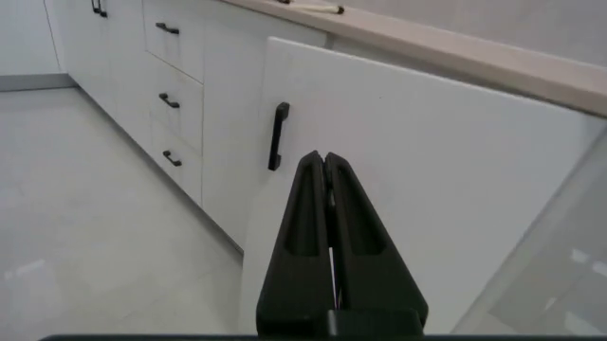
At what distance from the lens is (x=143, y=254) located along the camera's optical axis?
99.5 centimetres

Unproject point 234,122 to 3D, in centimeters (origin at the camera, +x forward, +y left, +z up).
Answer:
(85.0, 18.4, 13.6)

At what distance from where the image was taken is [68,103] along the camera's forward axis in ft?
5.993

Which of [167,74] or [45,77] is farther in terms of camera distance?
[45,77]

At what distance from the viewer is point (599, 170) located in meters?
0.340

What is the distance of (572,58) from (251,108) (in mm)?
819

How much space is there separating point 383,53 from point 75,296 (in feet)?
3.246

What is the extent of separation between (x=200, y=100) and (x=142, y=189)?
0.533 meters

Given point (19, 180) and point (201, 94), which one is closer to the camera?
point (201, 94)

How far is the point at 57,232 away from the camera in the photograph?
3.374 feet

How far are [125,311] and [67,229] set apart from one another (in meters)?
0.424

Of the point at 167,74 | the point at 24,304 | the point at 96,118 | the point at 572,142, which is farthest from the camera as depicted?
the point at 96,118

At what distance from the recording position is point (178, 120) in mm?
1118

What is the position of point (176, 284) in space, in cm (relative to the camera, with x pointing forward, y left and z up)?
(91.9, 37.1, -33.4)

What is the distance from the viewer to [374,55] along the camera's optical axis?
0.498 meters

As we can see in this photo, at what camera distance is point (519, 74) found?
1.191 feet

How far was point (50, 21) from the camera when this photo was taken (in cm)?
184.1
